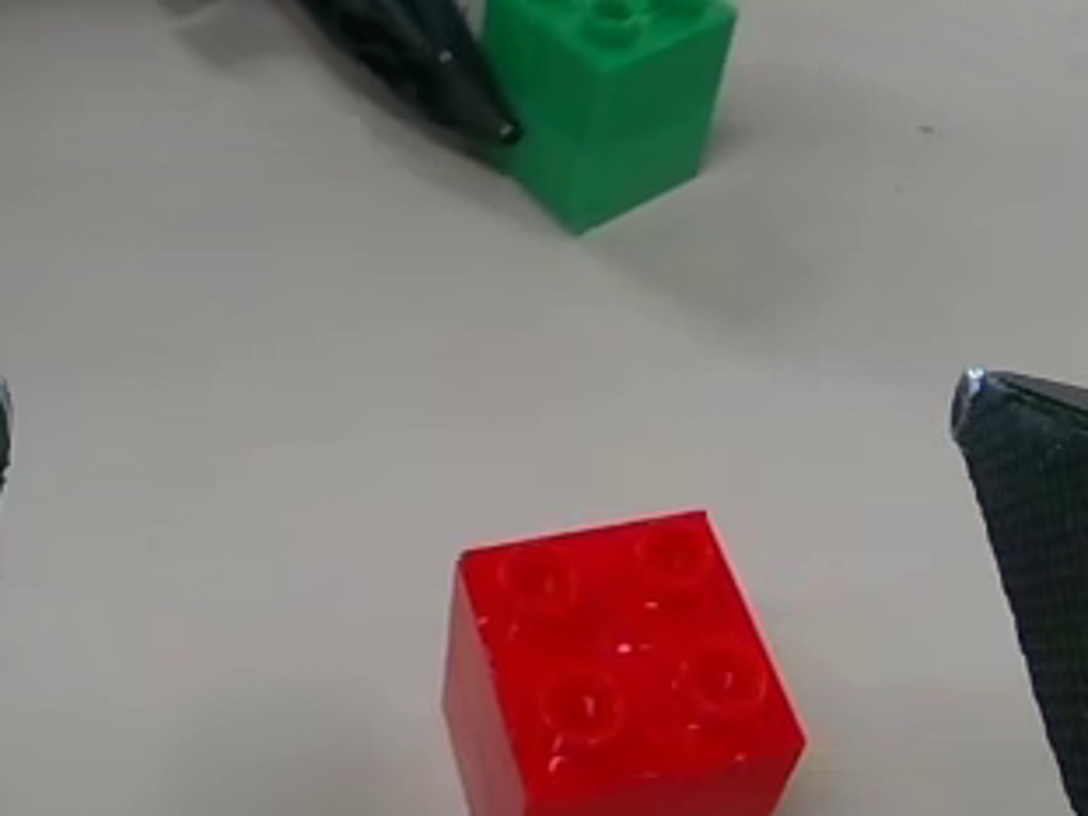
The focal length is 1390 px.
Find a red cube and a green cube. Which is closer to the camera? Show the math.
Red cube: pixel (624, 726), depth ≈ 14.3 cm
Green cube: pixel (606, 36), depth ≈ 22.7 cm
Comparison: 14.3 < 22.7
Closer to the camera: red cube
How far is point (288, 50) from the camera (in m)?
0.282
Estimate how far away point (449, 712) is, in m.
0.177
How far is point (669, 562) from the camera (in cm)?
15.6
